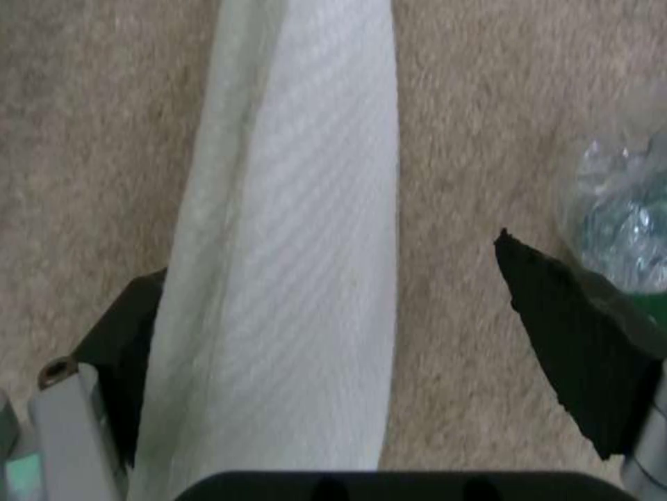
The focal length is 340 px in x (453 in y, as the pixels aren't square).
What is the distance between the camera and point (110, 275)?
0.13m

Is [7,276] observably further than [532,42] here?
No

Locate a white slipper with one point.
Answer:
(292,279)

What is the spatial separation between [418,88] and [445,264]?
0.189ft

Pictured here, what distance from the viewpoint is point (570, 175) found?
0.501 ft

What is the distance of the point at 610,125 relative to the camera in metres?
0.15

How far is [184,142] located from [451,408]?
142mm

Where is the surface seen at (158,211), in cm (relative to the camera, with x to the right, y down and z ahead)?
(-6.9, -1.1, 13.1)

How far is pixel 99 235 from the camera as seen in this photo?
128mm

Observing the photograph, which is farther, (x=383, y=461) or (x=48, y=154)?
(x=383, y=461)

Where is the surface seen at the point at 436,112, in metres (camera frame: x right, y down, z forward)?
(0.044, -0.044, 0.143)

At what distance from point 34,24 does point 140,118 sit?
4.2cm

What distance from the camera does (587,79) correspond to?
151 mm

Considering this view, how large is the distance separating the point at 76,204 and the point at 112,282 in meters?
0.03

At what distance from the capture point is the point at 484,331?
152 mm

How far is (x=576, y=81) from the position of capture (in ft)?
0.49

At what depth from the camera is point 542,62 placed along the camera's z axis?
148 mm
